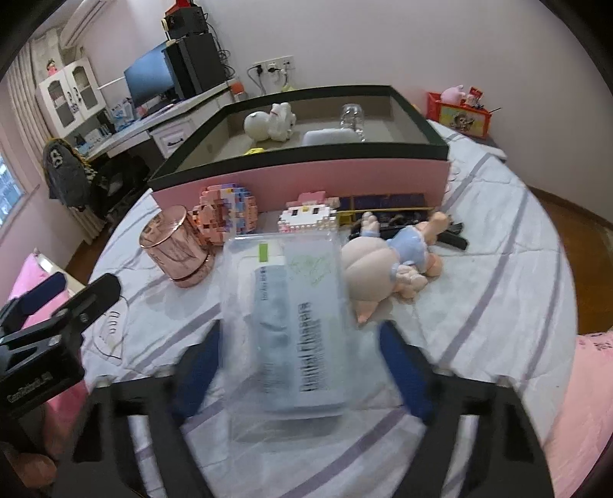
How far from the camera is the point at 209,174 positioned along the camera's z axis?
18.2 centimetres

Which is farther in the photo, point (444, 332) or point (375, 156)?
point (375, 156)

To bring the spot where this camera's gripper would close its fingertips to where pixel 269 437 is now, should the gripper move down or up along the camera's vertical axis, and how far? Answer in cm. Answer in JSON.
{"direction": "down", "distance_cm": 5.6}

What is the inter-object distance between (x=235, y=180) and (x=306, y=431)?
0.186m

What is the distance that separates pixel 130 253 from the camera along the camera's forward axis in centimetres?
21.4

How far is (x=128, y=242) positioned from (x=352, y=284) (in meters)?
0.260

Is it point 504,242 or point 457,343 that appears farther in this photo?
point 504,242

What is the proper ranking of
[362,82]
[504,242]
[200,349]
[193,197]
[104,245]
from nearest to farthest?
[200,349], [504,242], [193,197], [362,82], [104,245]

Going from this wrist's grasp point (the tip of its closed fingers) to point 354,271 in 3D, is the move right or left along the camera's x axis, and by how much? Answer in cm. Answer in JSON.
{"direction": "right", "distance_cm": 2.6}

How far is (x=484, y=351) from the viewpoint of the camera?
0.334ft

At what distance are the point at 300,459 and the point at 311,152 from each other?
0.194m

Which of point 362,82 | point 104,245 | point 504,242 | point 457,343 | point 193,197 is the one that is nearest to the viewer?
point 457,343

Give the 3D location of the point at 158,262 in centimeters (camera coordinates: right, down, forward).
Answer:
(-10.6, 0.0, 15.1)

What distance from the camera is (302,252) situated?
0.358ft

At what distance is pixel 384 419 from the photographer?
96 mm

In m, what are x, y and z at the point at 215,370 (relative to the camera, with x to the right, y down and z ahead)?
(-0.038, 0.047, 0.091)

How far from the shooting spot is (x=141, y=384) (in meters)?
0.062

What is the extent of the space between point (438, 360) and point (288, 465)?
0.099 metres

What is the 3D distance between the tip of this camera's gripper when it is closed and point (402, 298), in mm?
64

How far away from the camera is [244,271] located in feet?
0.352

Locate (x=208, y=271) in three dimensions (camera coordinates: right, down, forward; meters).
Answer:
(-0.074, 0.007, 0.177)

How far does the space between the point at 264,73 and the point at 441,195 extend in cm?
138.9

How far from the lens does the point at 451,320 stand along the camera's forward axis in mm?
120

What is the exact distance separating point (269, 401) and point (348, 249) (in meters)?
0.088

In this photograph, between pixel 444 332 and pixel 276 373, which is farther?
pixel 444 332

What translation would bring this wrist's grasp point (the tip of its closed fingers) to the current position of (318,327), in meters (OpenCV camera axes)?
(0.006, -0.010, -0.033)

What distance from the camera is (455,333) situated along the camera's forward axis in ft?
0.375
